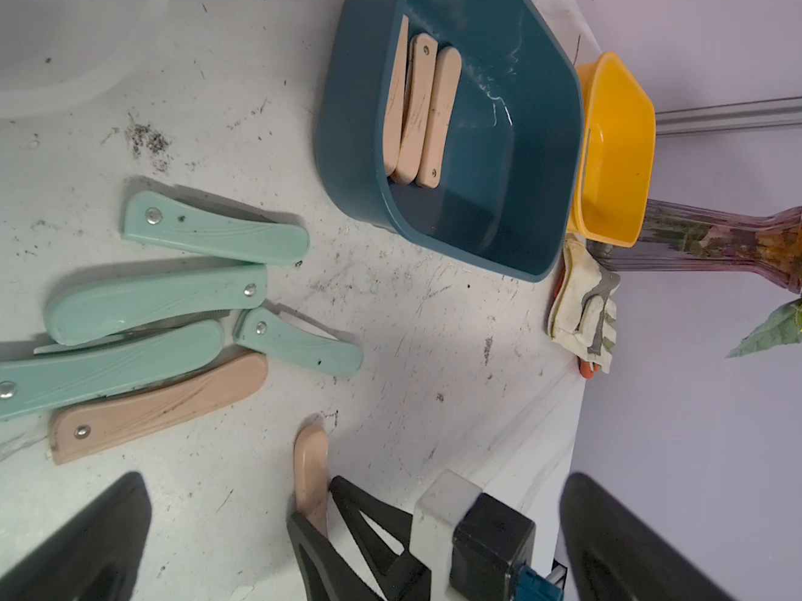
How far apart sideways are the gripper tips and the teal storage box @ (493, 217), and in what direction in meters? -> right by 0.126
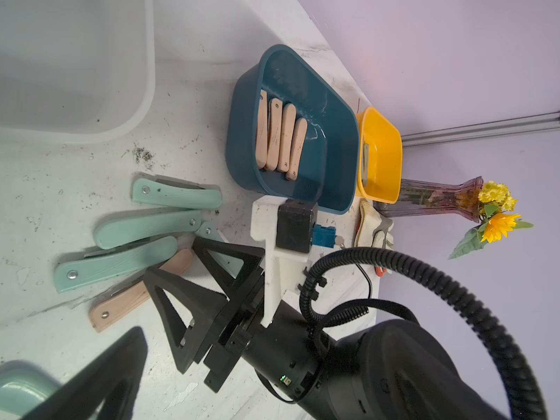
How far apart sideways are the gripper tips and the white tub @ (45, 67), and in what direction in meters? -> left by 0.166
